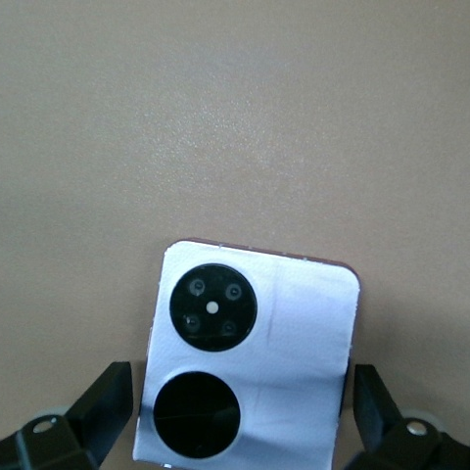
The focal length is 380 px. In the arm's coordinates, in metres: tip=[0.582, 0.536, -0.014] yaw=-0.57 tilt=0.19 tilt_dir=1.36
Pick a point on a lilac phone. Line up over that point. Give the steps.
Lilac phone: at (269, 323)
Where the gripper would land: (246, 374)
Gap right in the picture ≈ 0.012 m
Gap up in the picture ≈ 0.026 m
Picture right, in the arm's axes = (cos(yaw), sin(yaw)) = (cos(-0.57), sin(-0.57)) = (0.842, -0.540)
Picture up, in the arm's axes = (-sin(yaw), cos(yaw)) = (0.540, 0.842)
Move = gap right × picture right + gap up × picture up = 0.012 × (0.842, -0.540) + 0.026 × (0.540, 0.842) = (0.024, 0.015) m
Goal = tip + move = (0.582, 0.536) + (0.024, 0.015) = (0.606, 0.551) m
Distance to move = √(0.024² + 0.015²) = 0.028 m
Lined up to begin with (within 0.02 m)? 0.028 ≥ 0.02, so no
